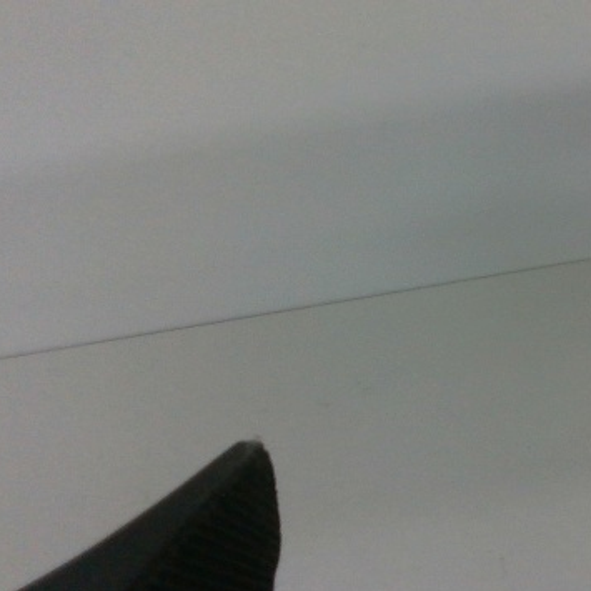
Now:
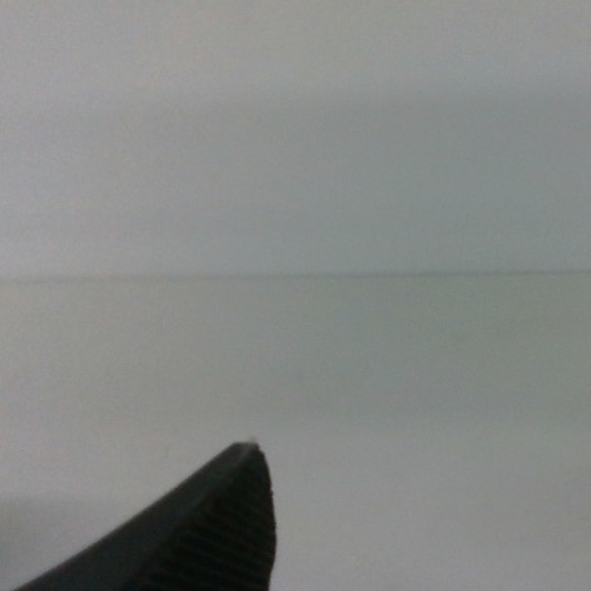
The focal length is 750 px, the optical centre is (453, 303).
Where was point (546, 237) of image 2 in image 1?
[411, 260]
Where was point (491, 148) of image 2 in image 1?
[328, 189]
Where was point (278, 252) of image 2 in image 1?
[103, 319]
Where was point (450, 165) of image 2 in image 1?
[283, 212]
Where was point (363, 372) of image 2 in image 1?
hidden
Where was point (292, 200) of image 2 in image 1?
[101, 271]
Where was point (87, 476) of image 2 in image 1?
out of view
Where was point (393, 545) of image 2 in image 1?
out of view
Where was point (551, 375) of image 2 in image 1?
[437, 445]
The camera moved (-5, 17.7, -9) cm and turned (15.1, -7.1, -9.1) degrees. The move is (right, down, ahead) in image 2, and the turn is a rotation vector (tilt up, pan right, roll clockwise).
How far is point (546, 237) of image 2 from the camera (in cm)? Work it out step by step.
Match in image 1: (411, 260)
Lens distortion: small
With the camera's turn undone = (411, 260) rotated by (-15.1, 7.1, 9.1) degrees = (496, 461)
Disparity in y = 461 - 237 = 224 px
Pixels from centre = 461 - 303 = 158 px
Depth = (focal length × move down - pixels from centre × move ahead) / disparity = (750 × 17.7 - 158 × (-9)) / 224 = (13275 - (-1422)) / 224 = 14697 / 224 = 65.6 cm
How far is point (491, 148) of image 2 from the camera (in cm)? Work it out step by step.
Match in image 1: (328, 189)
Lens distortion: small
With the camera's turn undone = (328, 189) rotated by (-15.1, 7.1, 9.1) degrees = (426, 377)
Disparity in y = 377 - 148 = 229 px
Pixels from centre = 377 - 303 = 74 px
Depth = (focal length × move down - pixels from centre × move ahead) / disparity = (750 × 17.7 - 74 × (-9)) / 229 = (13275 - (-666)) / 229 = 13941 / 229 = 60.9 cm
